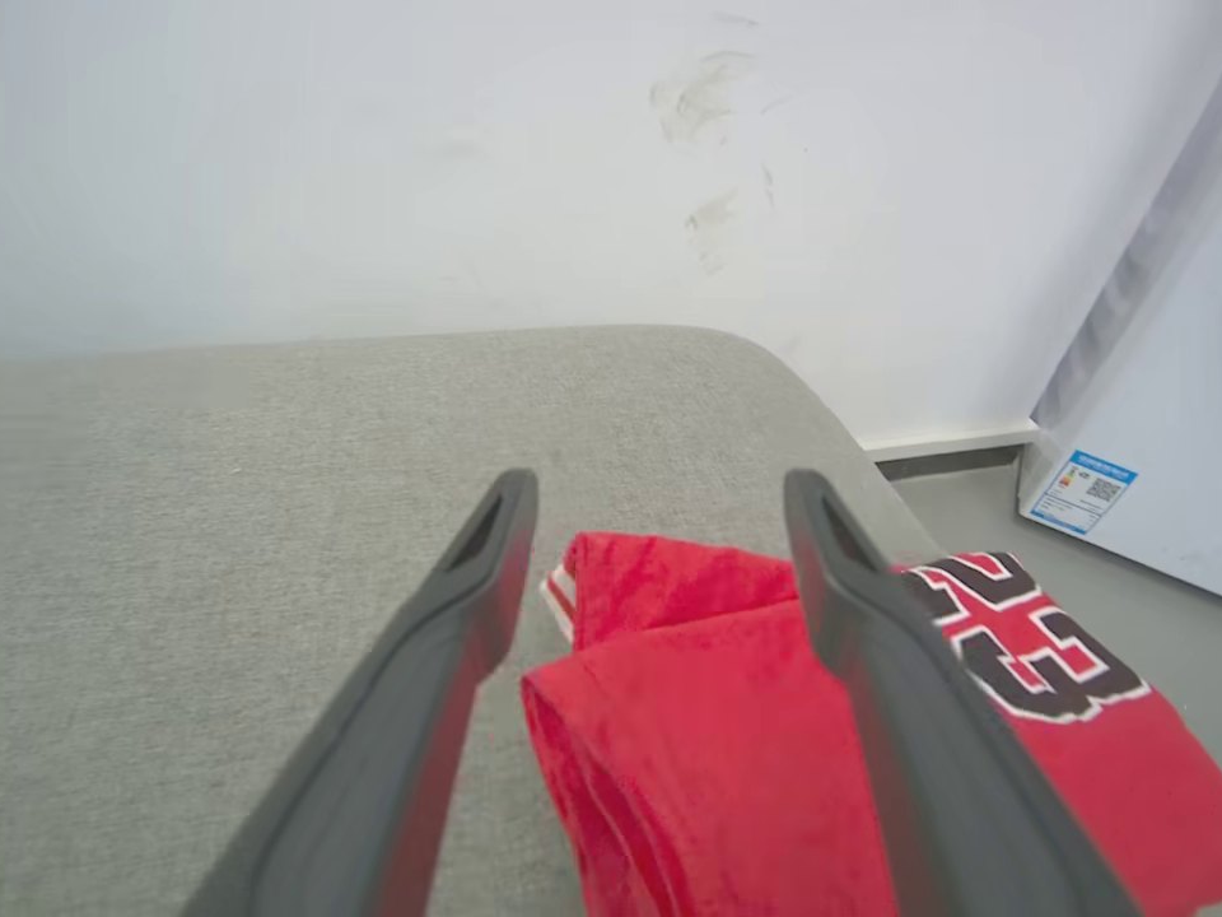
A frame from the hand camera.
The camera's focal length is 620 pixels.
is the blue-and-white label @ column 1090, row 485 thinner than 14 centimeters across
yes
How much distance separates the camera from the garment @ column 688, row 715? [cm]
It's roughly 16.1 centimeters from the lens.
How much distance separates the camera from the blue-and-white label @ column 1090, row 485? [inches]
29.5 inches from the camera.
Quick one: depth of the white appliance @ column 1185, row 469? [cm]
The white appliance @ column 1185, row 469 sits about 68.9 centimeters away.
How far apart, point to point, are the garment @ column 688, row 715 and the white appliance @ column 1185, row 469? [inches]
Around 31.4 inches.
